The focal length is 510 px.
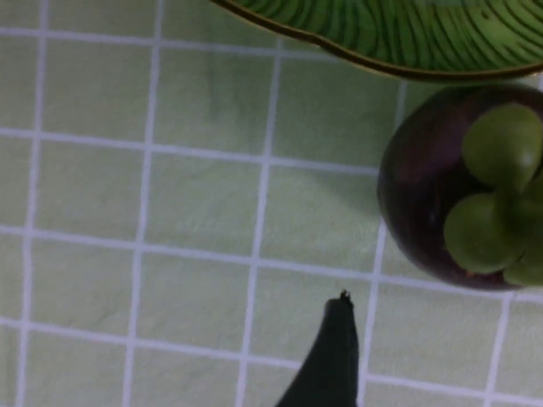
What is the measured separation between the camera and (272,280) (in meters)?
0.203

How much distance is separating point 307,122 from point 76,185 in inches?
3.89

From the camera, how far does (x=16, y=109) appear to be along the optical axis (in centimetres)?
21.9

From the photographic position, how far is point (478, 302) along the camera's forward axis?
188 millimetres

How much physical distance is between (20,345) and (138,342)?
5.4 centimetres

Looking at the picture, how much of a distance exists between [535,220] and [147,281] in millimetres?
149

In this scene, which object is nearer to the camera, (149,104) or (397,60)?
(397,60)

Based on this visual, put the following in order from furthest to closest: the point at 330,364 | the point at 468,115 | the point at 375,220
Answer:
1. the point at 375,220
2. the point at 468,115
3. the point at 330,364

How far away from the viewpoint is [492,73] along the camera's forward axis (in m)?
0.144

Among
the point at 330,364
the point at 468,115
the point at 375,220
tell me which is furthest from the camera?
the point at 375,220

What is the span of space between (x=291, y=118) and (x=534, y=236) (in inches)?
3.95

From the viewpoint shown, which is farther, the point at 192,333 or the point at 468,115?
the point at 192,333

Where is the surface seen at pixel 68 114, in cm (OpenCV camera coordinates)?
(-8.2, -3.6, 21.5)

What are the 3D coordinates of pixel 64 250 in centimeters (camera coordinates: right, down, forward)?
(-8.6, 1.9, 22.0)

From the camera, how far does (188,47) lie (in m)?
0.203

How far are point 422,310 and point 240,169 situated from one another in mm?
89

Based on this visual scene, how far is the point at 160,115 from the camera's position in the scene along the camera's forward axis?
0.207 m

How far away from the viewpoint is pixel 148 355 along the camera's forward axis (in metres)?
0.216

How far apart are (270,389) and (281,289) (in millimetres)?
42

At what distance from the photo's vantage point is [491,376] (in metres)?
0.189

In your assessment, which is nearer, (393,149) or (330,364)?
(330,364)

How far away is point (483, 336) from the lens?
7.42 inches

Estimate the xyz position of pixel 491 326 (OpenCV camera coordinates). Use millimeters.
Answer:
(82, 46, 187)
